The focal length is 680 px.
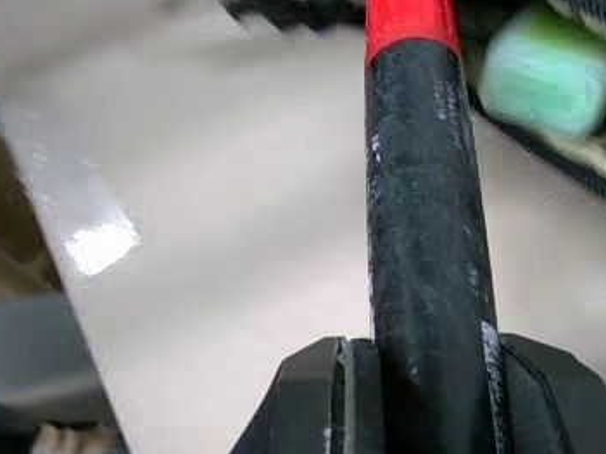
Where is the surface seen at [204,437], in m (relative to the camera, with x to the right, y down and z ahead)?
(-0.028, 0.061, 0.194)

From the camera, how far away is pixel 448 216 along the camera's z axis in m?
0.094

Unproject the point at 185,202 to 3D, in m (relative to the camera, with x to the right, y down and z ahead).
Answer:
(-0.040, -0.008, 0.241)

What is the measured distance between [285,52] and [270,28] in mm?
15

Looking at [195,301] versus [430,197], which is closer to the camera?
[430,197]

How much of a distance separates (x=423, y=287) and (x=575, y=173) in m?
0.108

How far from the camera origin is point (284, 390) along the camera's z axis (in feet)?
0.245

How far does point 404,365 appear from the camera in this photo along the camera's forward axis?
82 mm

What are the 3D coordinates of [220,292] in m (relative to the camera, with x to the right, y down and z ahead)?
(-0.026, 0.021, 0.217)

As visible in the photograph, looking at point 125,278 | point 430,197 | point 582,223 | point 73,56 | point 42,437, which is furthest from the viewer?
point 42,437

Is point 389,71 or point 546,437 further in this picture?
point 389,71

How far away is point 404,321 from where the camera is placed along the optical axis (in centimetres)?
8.5

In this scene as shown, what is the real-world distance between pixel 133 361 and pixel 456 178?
5.81 inches

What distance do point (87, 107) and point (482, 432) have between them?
246 millimetres

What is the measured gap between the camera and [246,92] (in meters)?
0.255

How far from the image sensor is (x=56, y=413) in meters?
0.399

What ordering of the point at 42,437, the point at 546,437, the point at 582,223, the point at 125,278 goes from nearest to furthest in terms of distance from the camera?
1. the point at 546,437
2. the point at 582,223
3. the point at 125,278
4. the point at 42,437

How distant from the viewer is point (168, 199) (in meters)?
0.245

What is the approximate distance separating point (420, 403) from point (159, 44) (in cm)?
23.9

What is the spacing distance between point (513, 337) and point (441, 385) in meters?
0.015

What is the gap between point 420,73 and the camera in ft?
0.373

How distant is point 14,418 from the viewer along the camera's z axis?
1.271 ft

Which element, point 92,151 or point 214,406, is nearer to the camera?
point 214,406
